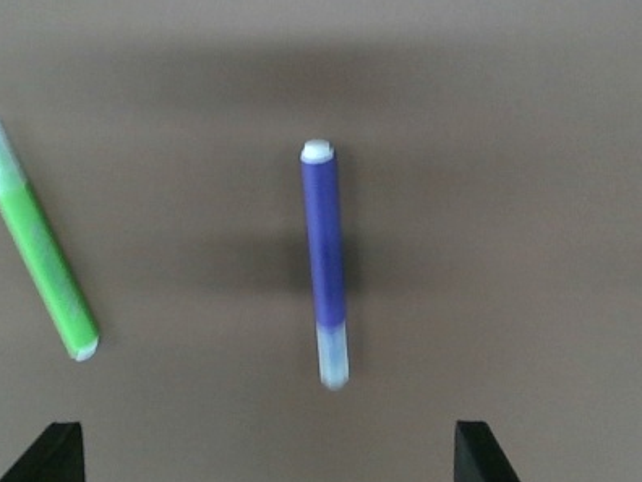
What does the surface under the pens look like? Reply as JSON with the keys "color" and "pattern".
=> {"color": "greyish brown", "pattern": "plain"}
Find the real distance, not the image one, between the purple pen at x=326, y=263 and the green pen at x=34, y=236. Report lengths in cm.
=> approximately 14.3 centimetres
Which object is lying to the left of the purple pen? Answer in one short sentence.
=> A green pen is lying to the left of the purple pen.
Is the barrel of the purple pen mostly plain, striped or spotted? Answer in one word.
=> Plain
From the camera, how far is the purple pen at x=326, y=263 in cm?
=> approximately 30.9 centimetres
